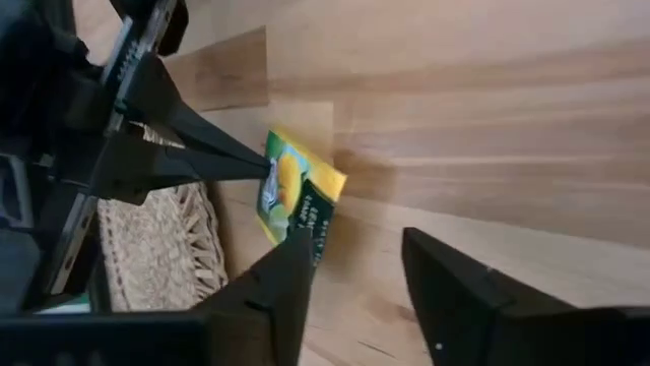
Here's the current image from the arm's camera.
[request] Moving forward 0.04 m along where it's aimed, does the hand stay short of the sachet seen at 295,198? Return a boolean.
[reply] true
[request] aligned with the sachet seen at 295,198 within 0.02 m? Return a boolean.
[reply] false
